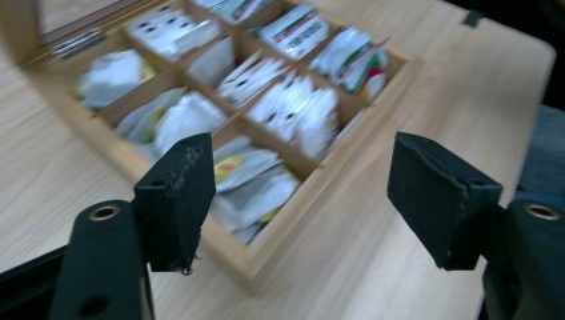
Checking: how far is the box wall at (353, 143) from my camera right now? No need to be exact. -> 199 millimetres
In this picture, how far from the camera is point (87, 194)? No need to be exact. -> 241 millimetres
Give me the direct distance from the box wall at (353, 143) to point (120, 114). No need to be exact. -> 164 millimetres
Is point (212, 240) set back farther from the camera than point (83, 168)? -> no
